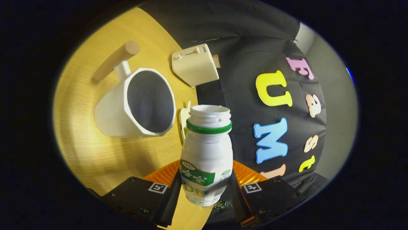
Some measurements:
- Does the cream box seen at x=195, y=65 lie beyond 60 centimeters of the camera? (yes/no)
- No.
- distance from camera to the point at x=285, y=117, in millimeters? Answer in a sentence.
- The point at x=285, y=117 is at a depth of 630 millimeters.
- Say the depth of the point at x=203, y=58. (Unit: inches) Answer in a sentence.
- Seen from the camera, the point at x=203, y=58 lies at a depth of 11.7 inches.
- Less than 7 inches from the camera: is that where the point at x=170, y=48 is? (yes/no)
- No.
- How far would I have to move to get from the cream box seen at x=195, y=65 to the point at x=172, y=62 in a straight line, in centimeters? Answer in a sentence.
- A string stretched from the cream box seen at x=195, y=65 to the point at x=172, y=62 would measure 9.1 centimeters.
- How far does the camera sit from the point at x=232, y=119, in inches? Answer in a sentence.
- The distance between the lens and the point at x=232, y=119 is 27.6 inches.
